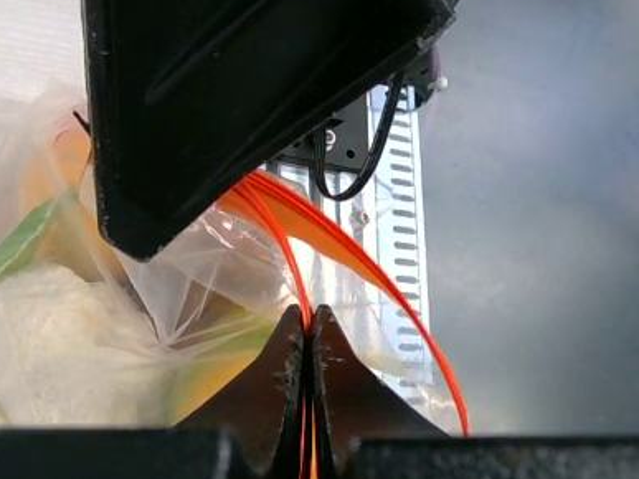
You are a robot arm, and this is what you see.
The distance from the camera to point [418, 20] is 113 millimetres.
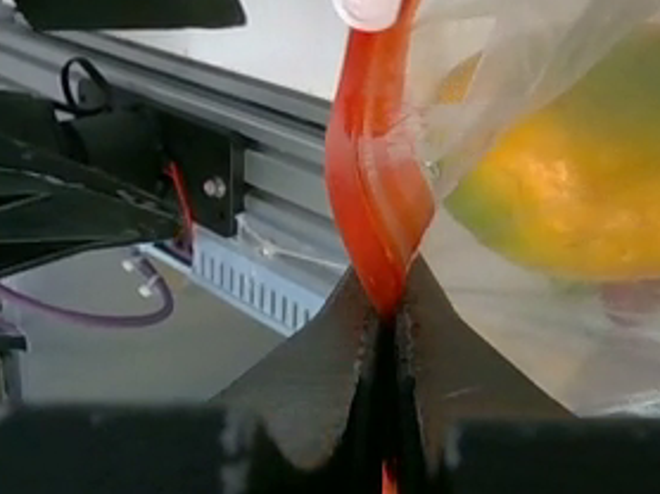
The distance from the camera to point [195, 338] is 677 millimetres.
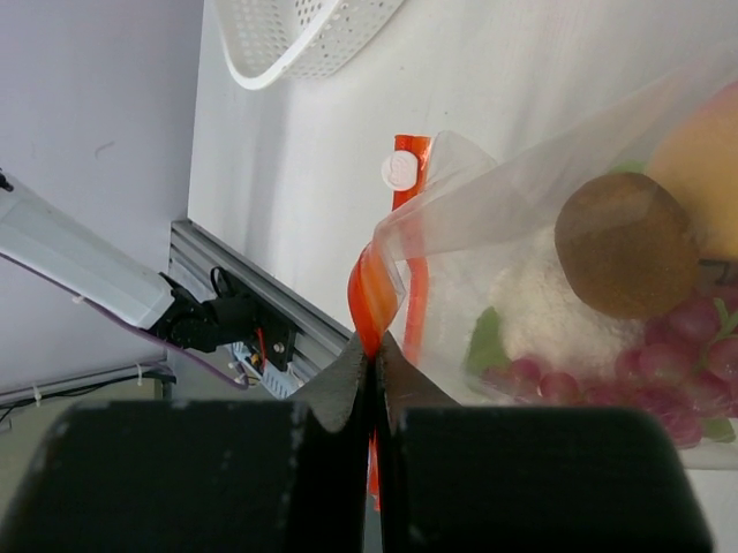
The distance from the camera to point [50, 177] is 675 millimetres.
